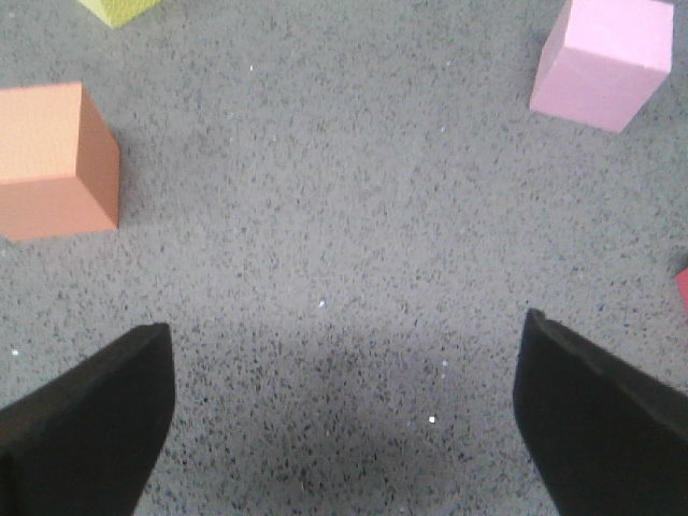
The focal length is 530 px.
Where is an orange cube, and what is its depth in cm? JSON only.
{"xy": [58, 147], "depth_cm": 26.3}
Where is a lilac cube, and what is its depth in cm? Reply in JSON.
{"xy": [605, 59], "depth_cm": 30.9}
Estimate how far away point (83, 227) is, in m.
0.303
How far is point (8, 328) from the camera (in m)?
0.284
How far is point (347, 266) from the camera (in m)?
0.306
